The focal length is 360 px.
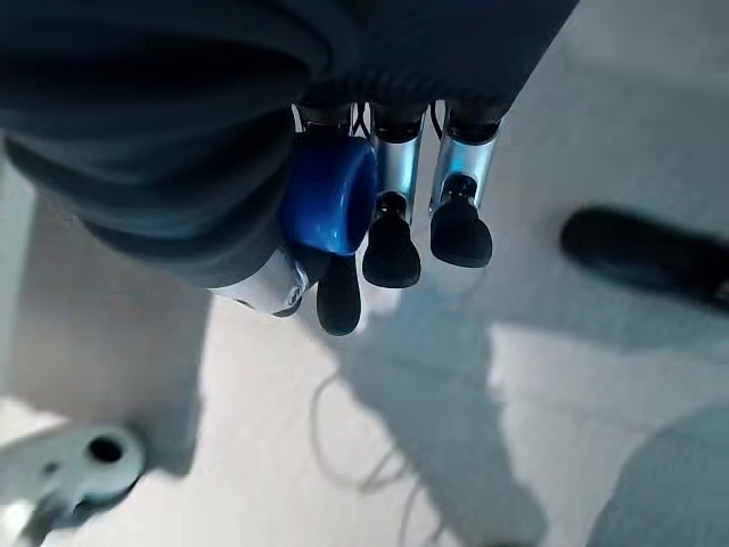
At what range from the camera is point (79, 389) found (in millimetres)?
505

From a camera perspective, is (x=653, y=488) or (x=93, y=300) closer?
(x=653, y=488)

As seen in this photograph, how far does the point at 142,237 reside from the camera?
6.7cm

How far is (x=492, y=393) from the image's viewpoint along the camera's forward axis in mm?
413

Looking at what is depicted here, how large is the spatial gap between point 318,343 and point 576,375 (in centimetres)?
29.2

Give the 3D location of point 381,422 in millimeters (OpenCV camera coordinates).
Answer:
(40, 159, 434)

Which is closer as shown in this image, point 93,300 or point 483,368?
point 483,368

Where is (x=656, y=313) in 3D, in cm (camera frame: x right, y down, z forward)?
(32.8, 2.6, 38.4)

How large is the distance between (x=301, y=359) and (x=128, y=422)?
262mm

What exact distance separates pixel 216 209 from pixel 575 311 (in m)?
0.433

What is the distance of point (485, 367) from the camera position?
1.359 feet

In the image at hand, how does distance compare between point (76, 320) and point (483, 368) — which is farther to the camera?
point (76, 320)

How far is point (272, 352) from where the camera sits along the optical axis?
44.7 centimetres

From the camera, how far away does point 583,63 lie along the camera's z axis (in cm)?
37.8

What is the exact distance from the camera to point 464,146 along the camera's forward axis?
12.3 centimetres

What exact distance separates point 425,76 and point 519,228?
0.358 metres

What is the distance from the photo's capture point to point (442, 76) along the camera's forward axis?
0.089 meters

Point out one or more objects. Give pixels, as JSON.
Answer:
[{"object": "blue grip", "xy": [330, 196]}]
